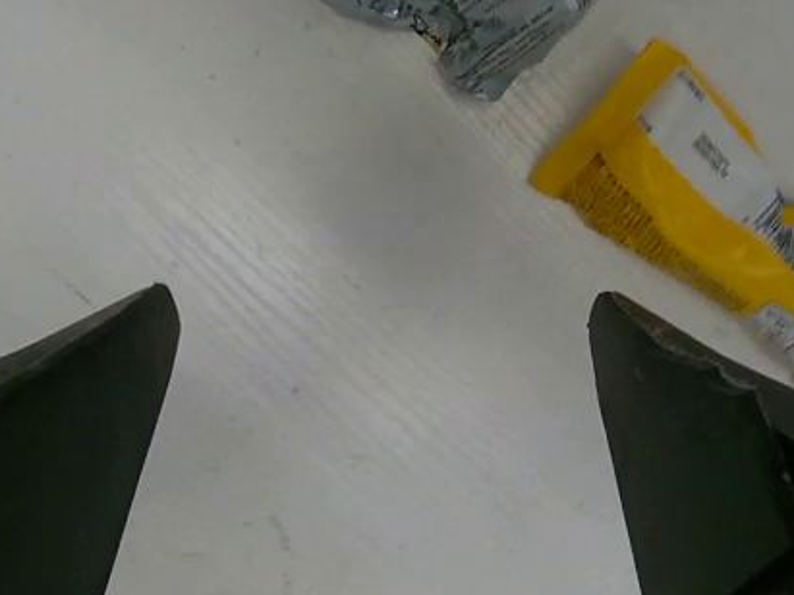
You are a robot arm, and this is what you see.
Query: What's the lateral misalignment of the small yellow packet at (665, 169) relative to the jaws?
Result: About 86 mm right.
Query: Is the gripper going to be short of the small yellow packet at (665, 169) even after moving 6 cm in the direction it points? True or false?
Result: true
